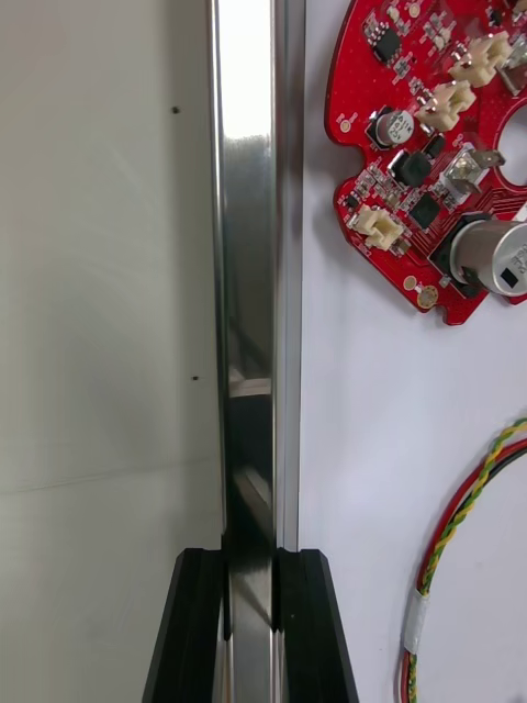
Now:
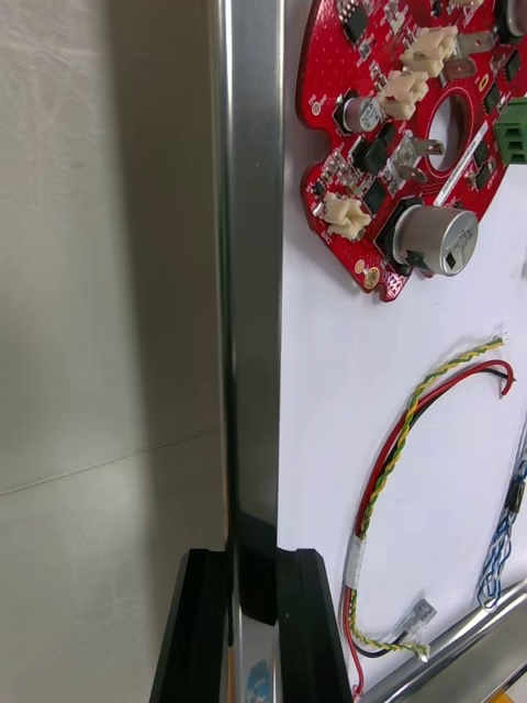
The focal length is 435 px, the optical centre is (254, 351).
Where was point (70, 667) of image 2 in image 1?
out of view
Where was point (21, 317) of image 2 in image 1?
out of view
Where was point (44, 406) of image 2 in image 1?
out of view
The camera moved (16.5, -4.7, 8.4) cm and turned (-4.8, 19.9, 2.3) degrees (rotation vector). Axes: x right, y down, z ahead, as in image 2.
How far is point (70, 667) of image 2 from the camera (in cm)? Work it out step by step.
Same point in image 1: out of view, so can't triangulate
Depth ~ 13.1 cm
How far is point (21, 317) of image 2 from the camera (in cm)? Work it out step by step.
Same point in image 1: out of view, so can't triangulate
Depth ~ 9.4 cm
